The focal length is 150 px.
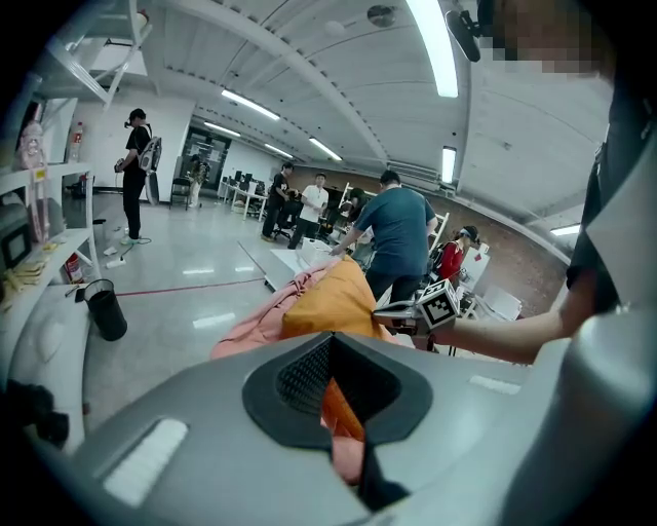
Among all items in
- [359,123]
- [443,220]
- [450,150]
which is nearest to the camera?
[450,150]

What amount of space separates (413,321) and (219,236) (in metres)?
3.129

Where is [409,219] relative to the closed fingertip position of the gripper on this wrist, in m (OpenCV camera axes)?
(0.595, -0.362, 0.998)

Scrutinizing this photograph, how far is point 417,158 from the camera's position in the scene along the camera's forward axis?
113.96 inches

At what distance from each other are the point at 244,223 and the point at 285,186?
164.8cm

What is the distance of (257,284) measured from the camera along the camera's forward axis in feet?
5.617

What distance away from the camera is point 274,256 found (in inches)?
62.16

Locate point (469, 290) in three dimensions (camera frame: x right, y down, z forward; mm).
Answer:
(3043, 687, 2703)

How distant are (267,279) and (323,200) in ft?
5.708

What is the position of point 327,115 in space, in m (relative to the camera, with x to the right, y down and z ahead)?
(-0.066, -2.957, 2.507)

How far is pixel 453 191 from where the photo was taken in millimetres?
3056

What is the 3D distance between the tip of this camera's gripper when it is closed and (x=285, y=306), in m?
0.244

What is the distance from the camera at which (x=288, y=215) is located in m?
3.274

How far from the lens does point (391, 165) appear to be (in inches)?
140.78

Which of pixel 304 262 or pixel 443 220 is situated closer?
pixel 304 262

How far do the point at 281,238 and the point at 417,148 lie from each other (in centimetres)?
358.6

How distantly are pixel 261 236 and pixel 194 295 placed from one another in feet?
7.295

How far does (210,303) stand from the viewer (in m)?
1.165

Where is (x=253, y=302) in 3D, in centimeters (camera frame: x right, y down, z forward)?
(-77.8, 43.4, 141.7)

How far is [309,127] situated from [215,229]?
336.6 cm

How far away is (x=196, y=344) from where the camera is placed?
31.12 inches

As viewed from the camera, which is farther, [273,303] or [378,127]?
[378,127]

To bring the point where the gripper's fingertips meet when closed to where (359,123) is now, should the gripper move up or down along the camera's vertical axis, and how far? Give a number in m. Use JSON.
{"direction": "up", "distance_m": 2.557}

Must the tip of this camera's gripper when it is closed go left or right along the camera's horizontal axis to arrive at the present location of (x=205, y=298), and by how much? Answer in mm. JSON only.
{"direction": "left", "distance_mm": 1172}

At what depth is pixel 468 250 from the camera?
9.535 ft

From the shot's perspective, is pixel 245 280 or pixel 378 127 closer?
pixel 245 280

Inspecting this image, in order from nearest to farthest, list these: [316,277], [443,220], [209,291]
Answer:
[316,277] → [209,291] → [443,220]
